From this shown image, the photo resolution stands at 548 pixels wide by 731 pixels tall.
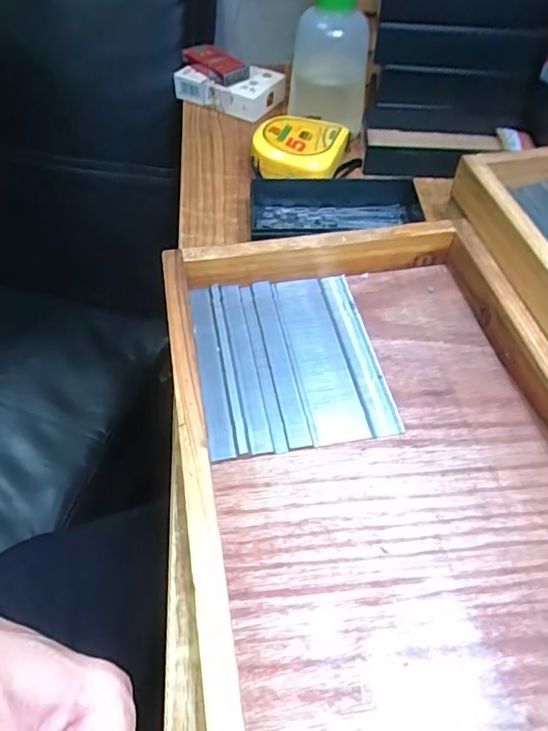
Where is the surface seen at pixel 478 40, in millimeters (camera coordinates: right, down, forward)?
(163, -259, 427)

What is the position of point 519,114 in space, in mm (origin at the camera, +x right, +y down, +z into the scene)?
(209, -214, 457)

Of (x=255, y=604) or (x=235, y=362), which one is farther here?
(x=235, y=362)

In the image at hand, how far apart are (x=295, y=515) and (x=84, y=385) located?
556 millimetres

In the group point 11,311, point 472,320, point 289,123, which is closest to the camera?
point 472,320

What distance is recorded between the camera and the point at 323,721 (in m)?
0.205

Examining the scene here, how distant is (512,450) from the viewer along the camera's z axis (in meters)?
0.280

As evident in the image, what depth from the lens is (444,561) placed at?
0.797ft

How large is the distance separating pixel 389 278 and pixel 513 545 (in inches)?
7.27

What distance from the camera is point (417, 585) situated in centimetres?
23.6

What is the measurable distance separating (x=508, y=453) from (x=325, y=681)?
0.474ft

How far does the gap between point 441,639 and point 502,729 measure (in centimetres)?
3.5

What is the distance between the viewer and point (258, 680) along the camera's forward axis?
213mm

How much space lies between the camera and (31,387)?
28.61 inches

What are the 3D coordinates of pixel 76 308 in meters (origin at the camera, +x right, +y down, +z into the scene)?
(-0.297, -0.086, 0.806)

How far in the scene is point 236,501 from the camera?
0.853 feet

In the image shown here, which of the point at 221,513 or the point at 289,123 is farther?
the point at 289,123

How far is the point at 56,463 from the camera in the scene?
686 millimetres

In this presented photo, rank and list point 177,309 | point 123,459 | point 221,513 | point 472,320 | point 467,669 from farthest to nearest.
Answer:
point 123,459 > point 472,320 > point 177,309 > point 221,513 > point 467,669

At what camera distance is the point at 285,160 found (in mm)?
408

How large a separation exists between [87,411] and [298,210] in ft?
1.511

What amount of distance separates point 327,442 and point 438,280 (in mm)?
152

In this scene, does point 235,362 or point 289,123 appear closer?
point 235,362
